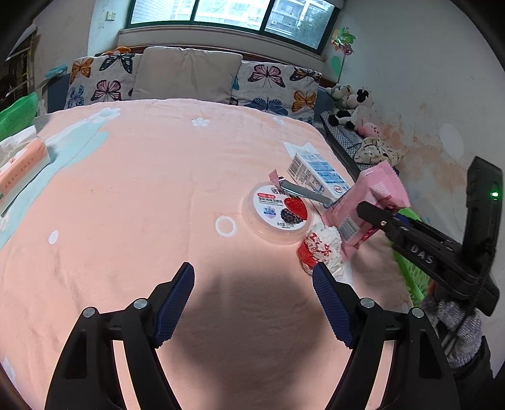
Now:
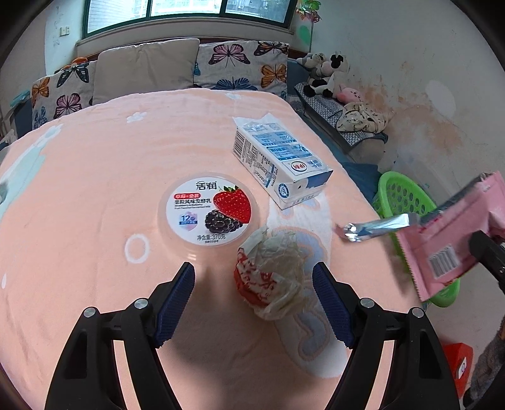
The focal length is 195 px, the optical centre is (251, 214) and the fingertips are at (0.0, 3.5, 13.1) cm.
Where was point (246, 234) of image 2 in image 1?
[305, 227]
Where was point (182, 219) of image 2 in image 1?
[265, 210]
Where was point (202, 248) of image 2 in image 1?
[279, 231]
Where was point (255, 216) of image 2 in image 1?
[309, 217]
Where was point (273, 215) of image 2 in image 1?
[317, 220]
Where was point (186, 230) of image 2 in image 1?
[268, 218]
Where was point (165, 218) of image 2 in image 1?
[254, 207]
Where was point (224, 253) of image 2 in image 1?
[292, 236]
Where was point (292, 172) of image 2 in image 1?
[334, 192]
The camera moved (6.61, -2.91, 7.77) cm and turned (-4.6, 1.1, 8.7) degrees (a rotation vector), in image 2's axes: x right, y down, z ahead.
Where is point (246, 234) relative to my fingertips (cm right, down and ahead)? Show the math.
In image 1: (305, 227)
Lens distortion: small
With the camera's turn undone = (305, 227) rotated by (4.6, -1.1, -8.7) degrees = (301, 203)
Shift in x = 301 - 246 = 55 px
Pixels from centre = 301 - 251 = 50 px
Depth = (focal length * move right - pixels from centre * move ahead) / shift = (195 * 6.61 - 50 * 7.77) / 55 = (1288.95 - 388.5) / 55 = 900.45 / 55 = 16.4 cm
Right of the camera = (x - centre x) * depth / focal length = (246 - 251) * 16.4 / 195 = -0.4 cm
Down from the camera = (y - centre y) * depth / focal length = (234 - 214) * 16.4 / 195 = 1.7 cm
From the fingertips = (right, down, depth) - fingertips = (-0.4, 1.7, 16.4) - (0.0, 3.5, 13.1) = (-0.4, -1.8, 3.3) cm
Between the fingers? no
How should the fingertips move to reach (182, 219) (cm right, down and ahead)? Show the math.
In image 1: (265, 210)
Lens distortion: small
With the camera's turn undone = (265, 210) rotated by (4.6, -1.1, -8.7) degrees = (259, 193)
Shift in x = 259 - 182 = 77 px
Pixels from centre = 259 - 251 = 8 px
Depth = (focal length * move right - pixels from centre * move ahead) / shift = (195 * 6.61 - 8 * 7.77) / 77 = (1288.95 - 62.16) / 77 = 1226.79 / 77 = 15.9 cm
Right of the camera: about -5.9 cm
Down from the camera: about 0.4 cm
From the fingertips = (right, down, depth) - fingertips = (-5.9, 0.4, 15.9) - (0.0, 3.5, 13.1) = (-5.9, -3.1, 2.8) cm
Between the fingers? no
